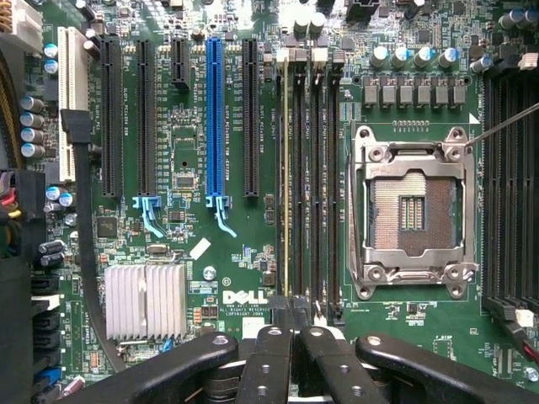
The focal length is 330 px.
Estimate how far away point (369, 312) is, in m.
0.199
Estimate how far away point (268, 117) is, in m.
0.197
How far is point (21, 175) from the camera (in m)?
0.179
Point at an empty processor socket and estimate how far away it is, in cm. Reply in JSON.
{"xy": [413, 210], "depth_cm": 19.6}
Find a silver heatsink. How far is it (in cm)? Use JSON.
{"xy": [145, 300], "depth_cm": 19.1}
